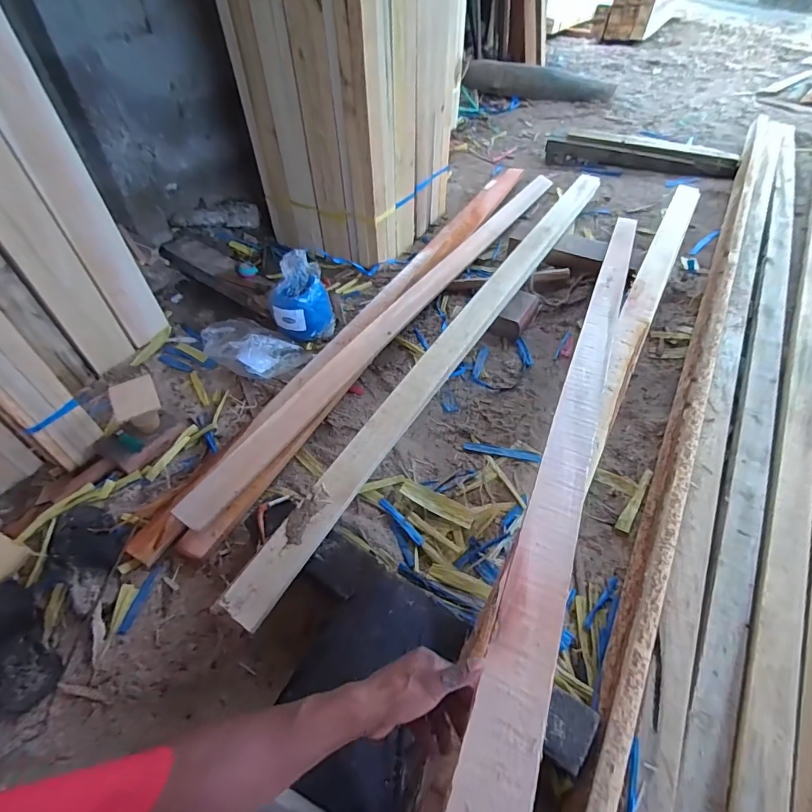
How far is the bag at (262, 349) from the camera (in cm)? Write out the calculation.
Opposite edges: (205, 328), (295, 370)
True size: about 30.4 cm
Size in pixels = sqrt((295 - 205)^2 + (370 - 328)^2) = 99 px
Focal length: about 430 px
Depth = focal length * true size / size in pixels = 430 * 30.4 / 99 = 132.0 cm
